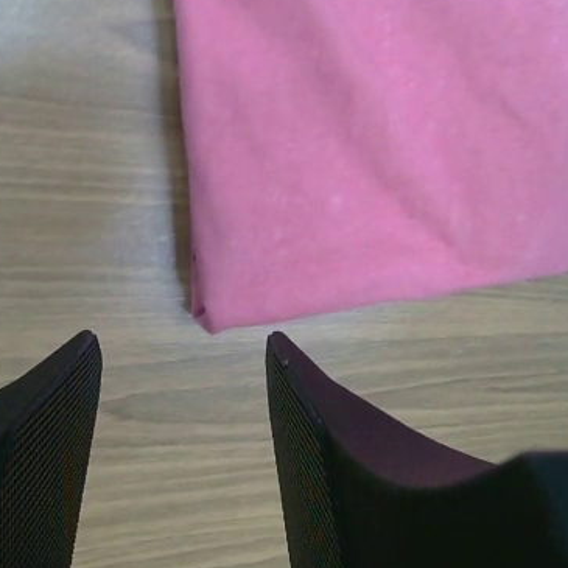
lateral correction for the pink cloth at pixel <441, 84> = Right
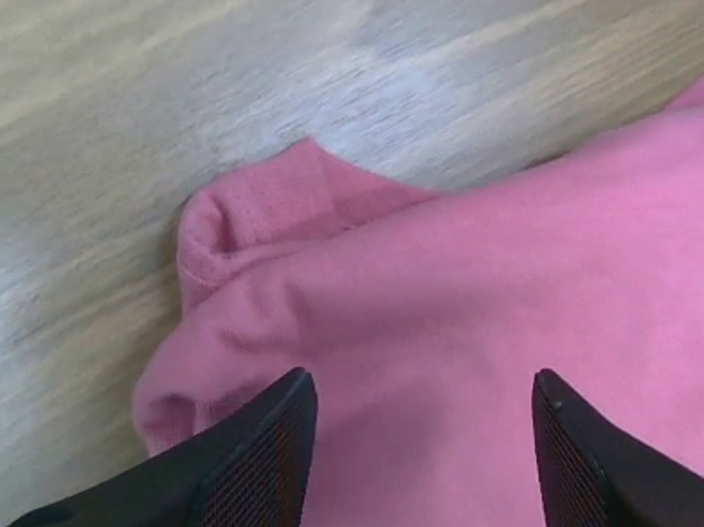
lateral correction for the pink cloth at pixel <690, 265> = Right
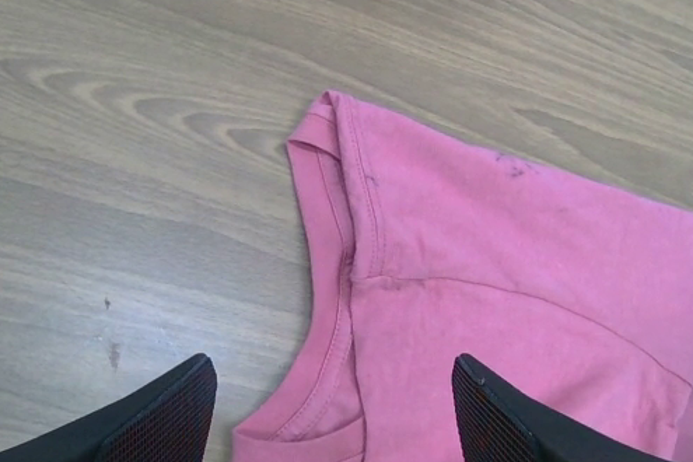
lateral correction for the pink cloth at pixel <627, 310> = Right
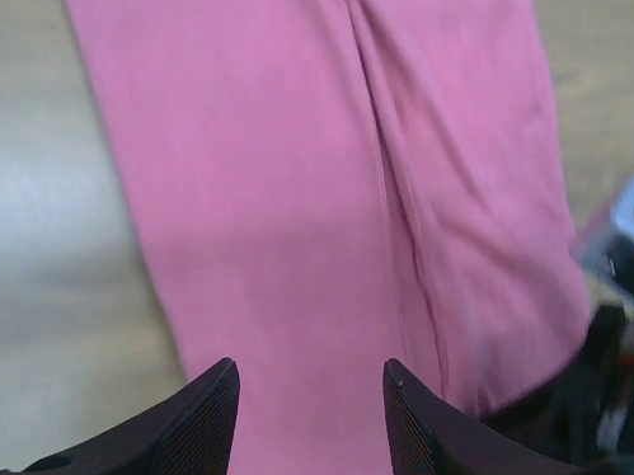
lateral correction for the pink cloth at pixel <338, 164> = Right
